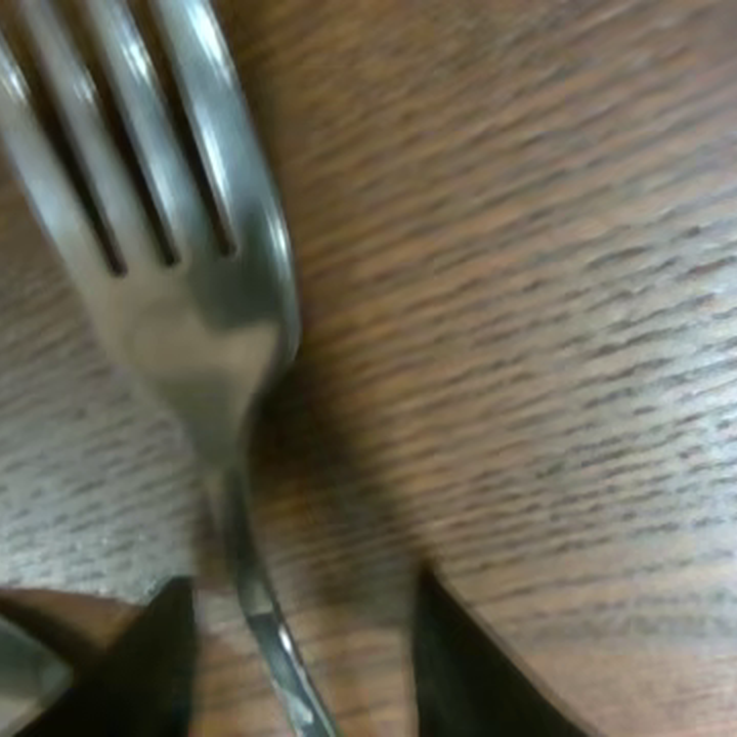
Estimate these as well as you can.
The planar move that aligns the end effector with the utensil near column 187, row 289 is one centimetre to the left and five centimetres up.
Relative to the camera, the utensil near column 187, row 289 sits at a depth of eight centimetres.
